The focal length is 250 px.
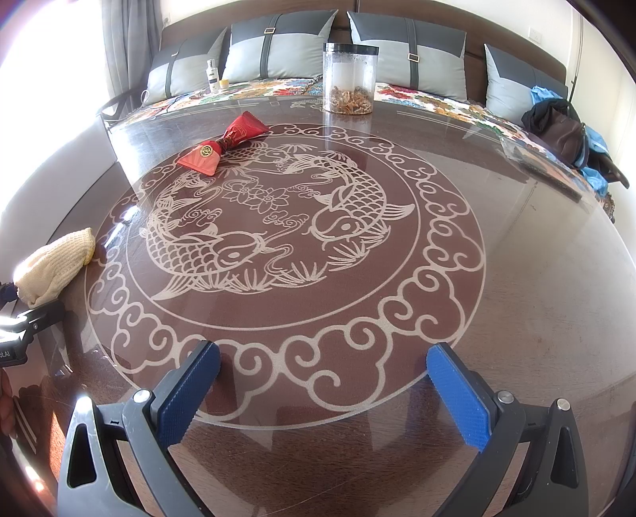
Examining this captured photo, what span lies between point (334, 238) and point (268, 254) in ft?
0.140

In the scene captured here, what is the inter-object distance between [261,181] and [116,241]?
0.145 meters

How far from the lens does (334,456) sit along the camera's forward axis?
82 millimetres

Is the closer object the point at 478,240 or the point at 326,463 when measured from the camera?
the point at 326,463

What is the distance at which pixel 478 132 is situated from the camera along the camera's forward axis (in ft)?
1.076

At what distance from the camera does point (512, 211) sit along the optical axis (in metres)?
0.181

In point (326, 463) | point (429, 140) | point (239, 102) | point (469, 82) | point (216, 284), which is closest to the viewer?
point (326, 463)

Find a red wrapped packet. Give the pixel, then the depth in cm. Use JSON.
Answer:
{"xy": [223, 145], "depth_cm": 23.2}

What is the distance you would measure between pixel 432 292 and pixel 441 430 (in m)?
0.077

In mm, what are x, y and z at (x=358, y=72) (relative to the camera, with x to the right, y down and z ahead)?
(62, -290, 277)

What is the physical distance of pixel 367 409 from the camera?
95 mm

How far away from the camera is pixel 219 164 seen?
0.225 meters

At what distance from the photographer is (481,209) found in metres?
0.180

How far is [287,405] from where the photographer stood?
96mm

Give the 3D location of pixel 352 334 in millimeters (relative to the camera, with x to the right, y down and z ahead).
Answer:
(17, 33, 117)

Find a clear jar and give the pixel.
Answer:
(350, 78)

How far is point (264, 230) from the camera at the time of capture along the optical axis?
16.2 centimetres

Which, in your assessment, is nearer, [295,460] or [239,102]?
[295,460]

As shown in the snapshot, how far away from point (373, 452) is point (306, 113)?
39.9 cm
